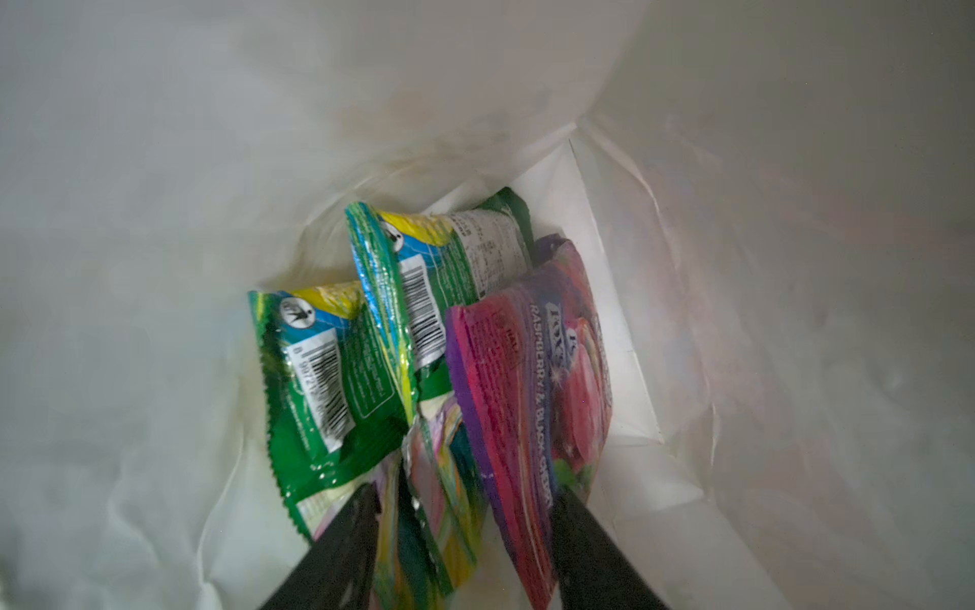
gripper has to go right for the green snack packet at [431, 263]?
no

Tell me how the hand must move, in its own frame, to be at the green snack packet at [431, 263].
0.7 inches to the left / 1.5 inches up / 2.8 inches forward

